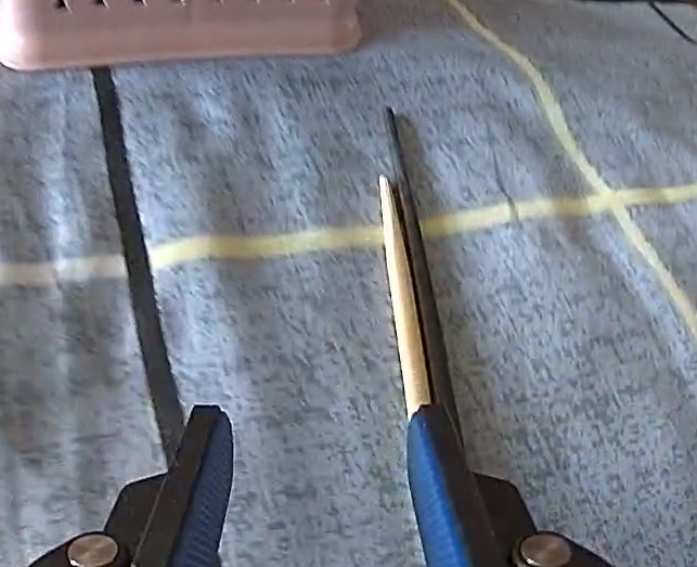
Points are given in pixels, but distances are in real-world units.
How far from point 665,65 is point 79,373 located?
0.317 meters

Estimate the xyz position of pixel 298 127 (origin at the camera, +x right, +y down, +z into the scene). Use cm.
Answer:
(-1.7, -5.3, 22.1)

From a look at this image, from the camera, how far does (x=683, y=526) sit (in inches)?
6.42

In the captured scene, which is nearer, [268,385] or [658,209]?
[268,385]

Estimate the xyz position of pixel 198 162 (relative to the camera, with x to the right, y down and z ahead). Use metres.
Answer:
(-0.046, -0.037, 0.200)

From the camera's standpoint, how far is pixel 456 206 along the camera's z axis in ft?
0.706

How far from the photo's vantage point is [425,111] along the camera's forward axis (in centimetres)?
24.3

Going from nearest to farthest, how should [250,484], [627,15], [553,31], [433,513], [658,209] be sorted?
[433,513], [250,484], [658,209], [553,31], [627,15]

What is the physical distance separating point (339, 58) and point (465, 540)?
0.208 metres

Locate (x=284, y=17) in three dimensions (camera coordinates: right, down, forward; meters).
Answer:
(-0.024, -0.101, 0.239)

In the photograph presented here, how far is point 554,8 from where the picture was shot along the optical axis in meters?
0.329

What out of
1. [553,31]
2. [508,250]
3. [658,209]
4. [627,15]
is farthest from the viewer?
[627,15]

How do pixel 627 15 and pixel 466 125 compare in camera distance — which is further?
pixel 627 15

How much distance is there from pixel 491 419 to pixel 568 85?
0.166m

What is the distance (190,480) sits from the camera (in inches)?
3.77

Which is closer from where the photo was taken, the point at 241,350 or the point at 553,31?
the point at 241,350

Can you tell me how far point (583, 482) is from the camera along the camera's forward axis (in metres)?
0.166

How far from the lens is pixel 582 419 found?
178mm

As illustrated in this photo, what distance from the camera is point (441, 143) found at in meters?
0.233

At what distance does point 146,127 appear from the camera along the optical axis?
0.204 m

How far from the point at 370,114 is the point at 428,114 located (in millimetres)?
23

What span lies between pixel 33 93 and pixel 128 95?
3.4cm

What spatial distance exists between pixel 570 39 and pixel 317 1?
0.470 feet
